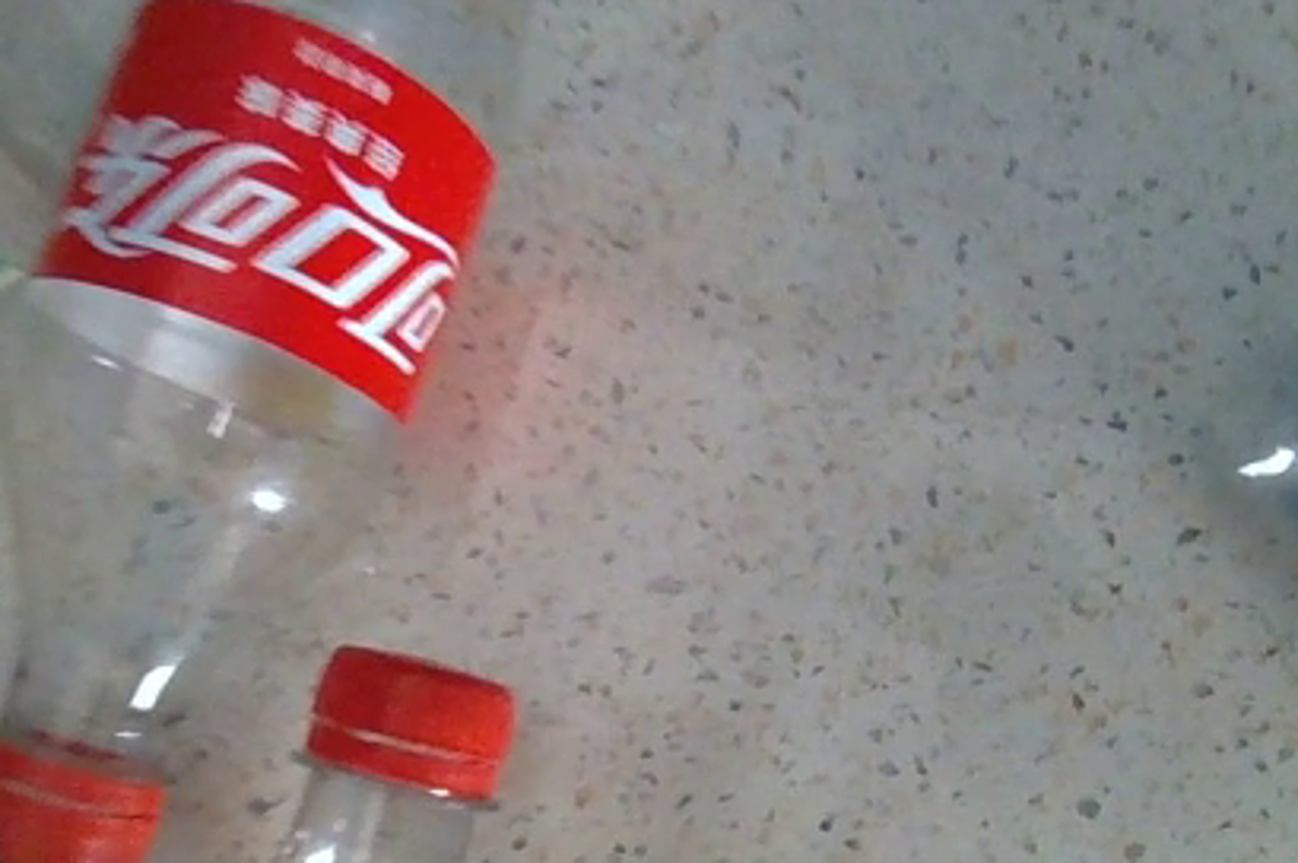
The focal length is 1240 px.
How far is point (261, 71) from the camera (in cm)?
17.2
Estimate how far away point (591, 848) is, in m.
0.216
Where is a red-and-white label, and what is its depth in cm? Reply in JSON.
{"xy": [271, 185], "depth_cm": 17.2}
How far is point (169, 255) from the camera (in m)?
0.170
